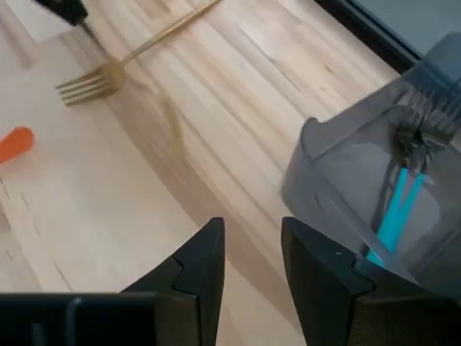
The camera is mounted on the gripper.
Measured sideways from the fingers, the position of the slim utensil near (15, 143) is 178 mm to the left.
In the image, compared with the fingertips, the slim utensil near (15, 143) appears higher.
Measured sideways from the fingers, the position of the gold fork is 128 mm to the left.
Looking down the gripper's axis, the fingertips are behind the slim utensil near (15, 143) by 140 mm.
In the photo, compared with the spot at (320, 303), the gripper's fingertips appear higher.
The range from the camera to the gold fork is 281 mm.
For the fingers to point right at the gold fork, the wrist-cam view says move up.
